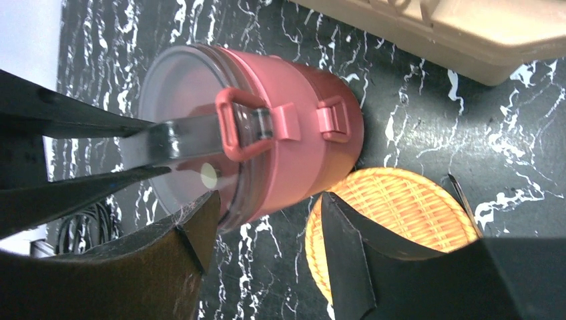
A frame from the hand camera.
If the robot picked up the woven plate @ <394, 196>, it would carry it to the lid @ <191, 73> by moving it to the left in the frame.
The woven plate @ <394, 196> is the target; the vertical direction the lid @ <191, 73> needs to travel in the image is down.
the depth move for the lid @ <191, 73> to reach the woven plate @ <394, 196>, relative to the camera, is farther
